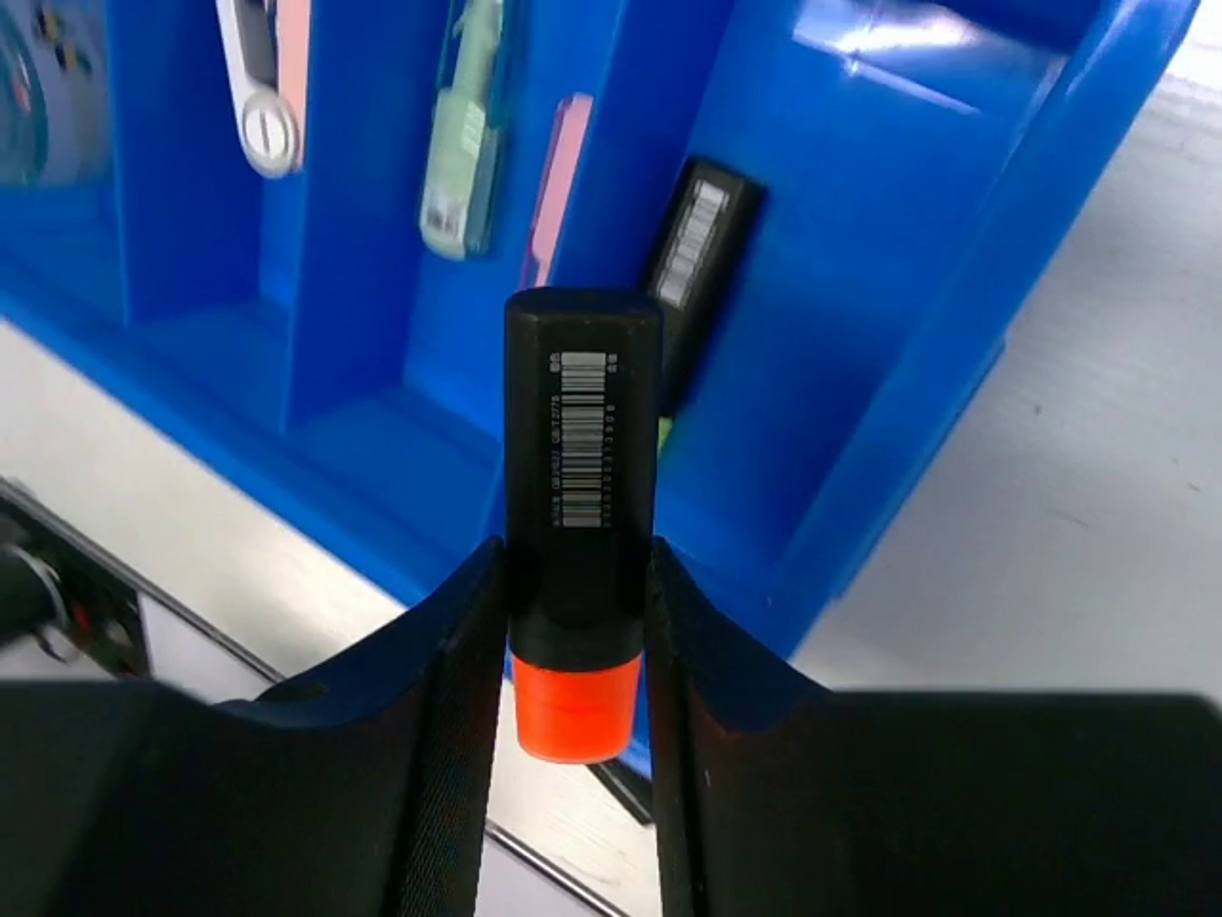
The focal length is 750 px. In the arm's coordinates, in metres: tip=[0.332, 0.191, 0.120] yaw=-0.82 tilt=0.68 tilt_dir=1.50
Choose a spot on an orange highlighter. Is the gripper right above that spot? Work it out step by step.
Orange highlighter: at (583, 348)
Going straight down, the gripper lands at: (579, 553)
Gap right in the image ~ 0.006 m
Gap up in the image ~ 0.045 m
Image right, in the arm's axes = (cos(yaw), sin(yaw)) = (cos(-0.82), sin(-0.82)) = (0.682, -0.731)
Image up, in the arm's axes = (-sin(yaw), cos(yaw)) = (0.731, 0.682)
Move = gap right * image right + gap up * image up = 0.006 * (0.682, -0.731) + 0.045 * (0.731, 0.682) = (0.037, 0.026) m
New position = tip + move = (0.332, 0.191) + (0.037, 0.026) = (0.369, 0.217) m
Length of the move = sqrt(0.037**2 + 0.026**2) = 0.045 m
Lined up (within 0.02 m)? 0.045 >= 0.02, so no
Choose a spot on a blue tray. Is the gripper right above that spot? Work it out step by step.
Blue tray: at (888, 123)
Going straight down, the gripper lands at: (579, 553)
Gap right in the image ~ 0.030 m
Gap up in the image ~ 0.082 m
Image right, in the arm's axes = (cos(yaw), sin(yaw)) = (cos(-0.82), sin(-0.82)) = (0.682, -0.731)
Image up, in the arm's axes = (-sin(yaw), cos(yaw)) = (0.731, 0.682)
Move = gap right * image right + gap up * image up = 0.030 * (0.682, -0.731) + 0.082 * (0.731, 0.682) = (0.080, 0.034) m
New position = tip + move = (0.332, 0.191) + (0.080, 0.034) = (0.412, 0.225) m
Length of the move = sqrt(0.080**2 + 0.034**2) = 0.087 m
Lined up (within 0.02 m)? 0.087 >= 0.02, so no
